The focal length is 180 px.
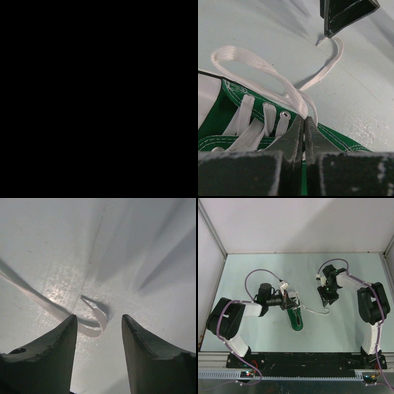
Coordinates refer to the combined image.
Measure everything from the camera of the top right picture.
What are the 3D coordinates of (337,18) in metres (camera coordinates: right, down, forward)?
(0.054, -0.103, 0.225)

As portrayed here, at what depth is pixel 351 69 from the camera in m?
0.299

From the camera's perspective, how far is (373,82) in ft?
1.040

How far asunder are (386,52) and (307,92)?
0.242 meters

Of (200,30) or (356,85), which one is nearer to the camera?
(200,30)

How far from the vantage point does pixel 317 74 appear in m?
0.260

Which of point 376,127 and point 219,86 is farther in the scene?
point 376,127

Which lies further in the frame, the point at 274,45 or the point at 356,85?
the point at 356,85

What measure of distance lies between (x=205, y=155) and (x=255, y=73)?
0.612 feet

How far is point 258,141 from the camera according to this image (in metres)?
0.139

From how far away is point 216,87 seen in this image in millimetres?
148

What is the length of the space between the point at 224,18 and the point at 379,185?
0.242 metres

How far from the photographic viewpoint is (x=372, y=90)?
1.014 feet

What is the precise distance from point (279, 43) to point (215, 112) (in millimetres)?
141

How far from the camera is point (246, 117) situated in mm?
142

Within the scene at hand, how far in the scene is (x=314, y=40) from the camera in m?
0.278

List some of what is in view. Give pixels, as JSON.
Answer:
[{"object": "green canvas", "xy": [333, 132]}]

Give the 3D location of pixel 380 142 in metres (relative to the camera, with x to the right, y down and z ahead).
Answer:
(0.138, 0.073, 0.278)
